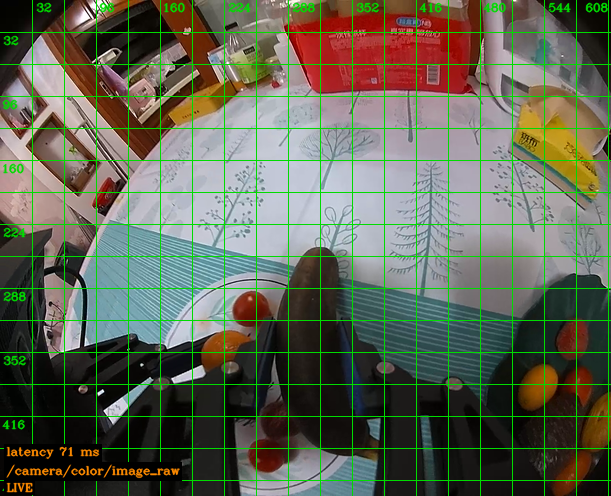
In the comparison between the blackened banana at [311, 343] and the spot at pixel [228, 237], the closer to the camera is the blackened banana at [311, 343].
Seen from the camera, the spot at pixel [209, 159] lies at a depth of 335 mm.
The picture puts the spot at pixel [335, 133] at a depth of 269 mm.
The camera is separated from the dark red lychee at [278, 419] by 131 mm.
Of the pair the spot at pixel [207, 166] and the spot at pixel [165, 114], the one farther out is the spot at pixel [165, 114].
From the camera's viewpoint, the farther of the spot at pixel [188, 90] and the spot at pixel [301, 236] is the spot at pixel [188, 90].
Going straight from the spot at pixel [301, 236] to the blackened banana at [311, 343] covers 123 mm.
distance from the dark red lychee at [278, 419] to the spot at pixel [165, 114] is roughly 1612 mm
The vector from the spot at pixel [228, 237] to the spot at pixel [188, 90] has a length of 1590 mm.
